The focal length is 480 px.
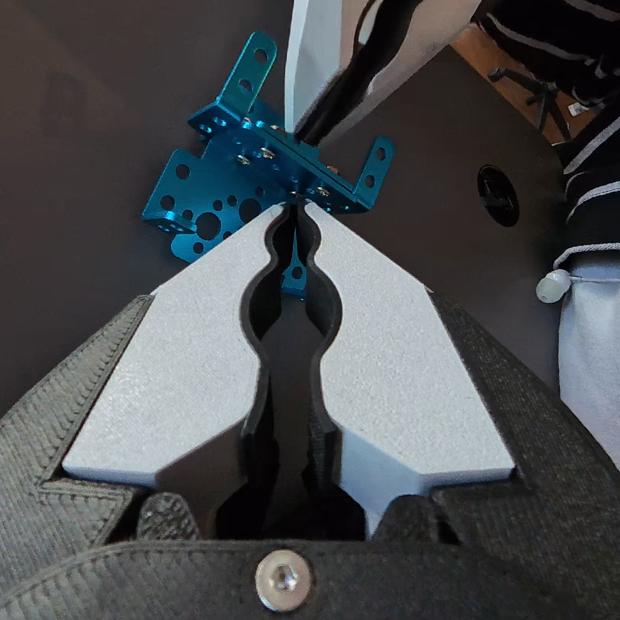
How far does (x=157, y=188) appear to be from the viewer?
5.00 inches

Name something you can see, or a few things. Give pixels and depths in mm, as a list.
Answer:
- blue perforated metal bracket assembly (222, 203): 139 mm

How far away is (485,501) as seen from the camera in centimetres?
6.5

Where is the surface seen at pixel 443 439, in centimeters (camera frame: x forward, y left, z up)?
(7.2, -1.9, -1.8)

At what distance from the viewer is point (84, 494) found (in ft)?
0.21

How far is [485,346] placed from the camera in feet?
0.28

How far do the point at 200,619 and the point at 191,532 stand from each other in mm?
11

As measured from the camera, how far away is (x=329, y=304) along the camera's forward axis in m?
0.10

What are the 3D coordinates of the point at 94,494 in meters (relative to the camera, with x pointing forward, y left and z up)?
(0.065, 0.028, -0.023)

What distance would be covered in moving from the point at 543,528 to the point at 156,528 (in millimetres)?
47

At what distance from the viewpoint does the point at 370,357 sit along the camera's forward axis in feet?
0.28

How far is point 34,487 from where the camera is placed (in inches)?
2.59

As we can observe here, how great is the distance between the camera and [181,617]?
0.05m
